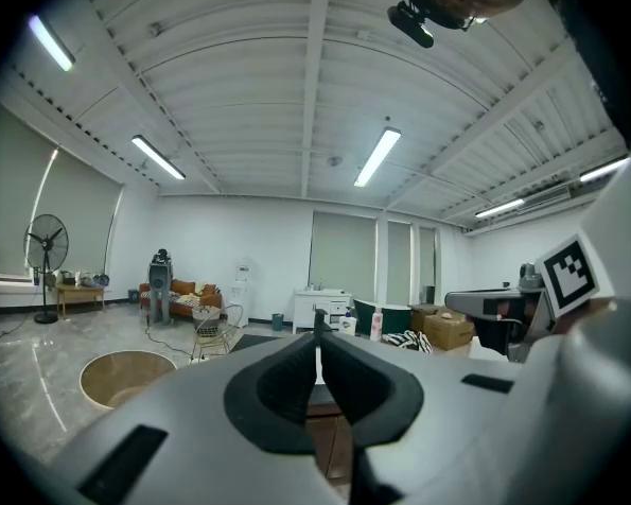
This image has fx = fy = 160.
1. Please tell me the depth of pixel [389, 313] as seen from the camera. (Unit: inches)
106.2 in
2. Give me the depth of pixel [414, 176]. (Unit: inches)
93.0 in
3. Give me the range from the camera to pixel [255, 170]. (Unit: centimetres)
260.6 cm
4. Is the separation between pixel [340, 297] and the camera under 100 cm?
no
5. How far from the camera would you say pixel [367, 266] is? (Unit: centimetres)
351.3 cm
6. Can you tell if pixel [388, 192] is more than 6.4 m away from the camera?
no
